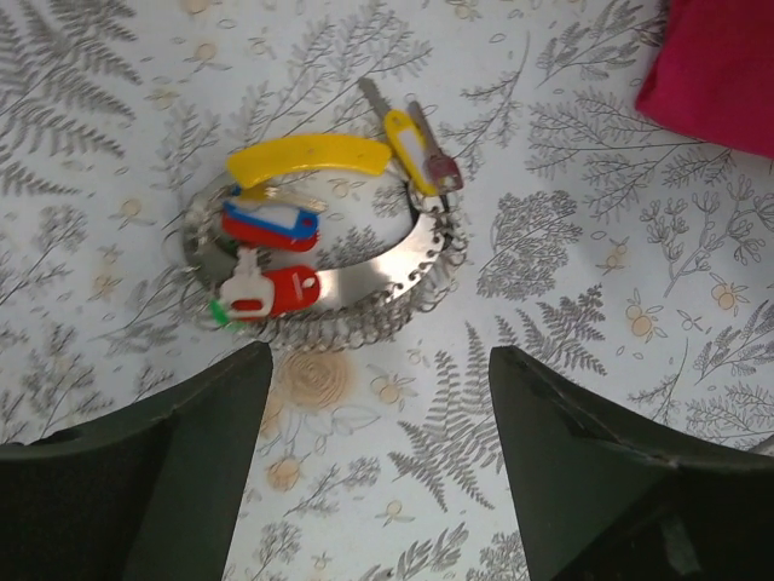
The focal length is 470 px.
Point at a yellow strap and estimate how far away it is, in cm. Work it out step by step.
Position in the image: (267, 160)
Edge pixels: (226, 166), (390, 149)
Apparent span = √((390 − 226)² + (166 − 149)²) = 165 px
Real span ≈ 8.1 cm
Depth = focal length × real span ÷ apparent span = 470 × 8.1 ÷ 165 = 23.1 cm
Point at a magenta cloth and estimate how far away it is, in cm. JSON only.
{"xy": [708, 90], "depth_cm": 25.8}
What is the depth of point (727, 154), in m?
0.277
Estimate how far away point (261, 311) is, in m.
0.229
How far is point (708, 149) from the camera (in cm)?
27.5
